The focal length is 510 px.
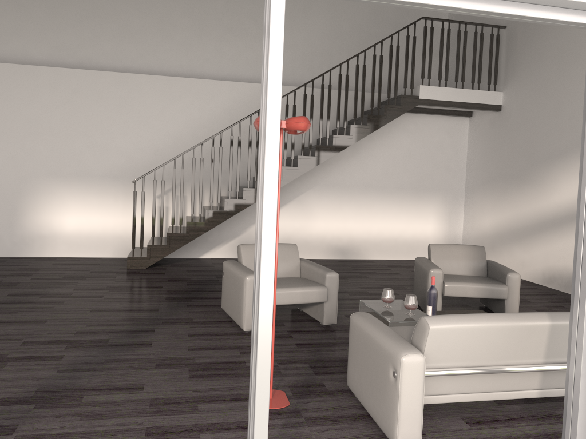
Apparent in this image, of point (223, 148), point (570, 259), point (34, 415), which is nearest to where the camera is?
point (34, 415)

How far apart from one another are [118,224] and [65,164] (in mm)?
1248

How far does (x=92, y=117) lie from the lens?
8105 millimetres

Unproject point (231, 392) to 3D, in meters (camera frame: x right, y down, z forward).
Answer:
(-0.40, 1.26, 3.30)

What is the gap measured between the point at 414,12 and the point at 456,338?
29.2ft

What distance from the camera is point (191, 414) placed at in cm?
298

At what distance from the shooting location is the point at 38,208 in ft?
26.2

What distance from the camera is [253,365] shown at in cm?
203

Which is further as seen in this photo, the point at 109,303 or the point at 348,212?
the point at 348,212

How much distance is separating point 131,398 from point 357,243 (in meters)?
6.38

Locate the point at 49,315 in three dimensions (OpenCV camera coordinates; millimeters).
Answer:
(-2335, 1113, 4863)

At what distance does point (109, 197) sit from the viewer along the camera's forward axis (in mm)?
8218

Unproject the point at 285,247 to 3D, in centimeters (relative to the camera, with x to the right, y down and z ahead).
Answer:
(-8, 50, 538)

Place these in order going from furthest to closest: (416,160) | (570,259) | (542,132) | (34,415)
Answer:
(416,160), (542,132), (570,259), (34,415)

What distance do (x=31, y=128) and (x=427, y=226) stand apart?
6.94m

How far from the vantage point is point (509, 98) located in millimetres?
8327

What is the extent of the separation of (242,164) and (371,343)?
19.7ft

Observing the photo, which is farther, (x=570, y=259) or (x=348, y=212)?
(x=348, y=212)

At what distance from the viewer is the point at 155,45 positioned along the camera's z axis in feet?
30.2

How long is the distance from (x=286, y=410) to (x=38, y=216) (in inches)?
253

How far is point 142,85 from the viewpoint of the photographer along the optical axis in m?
8.24

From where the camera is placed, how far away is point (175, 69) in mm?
9294
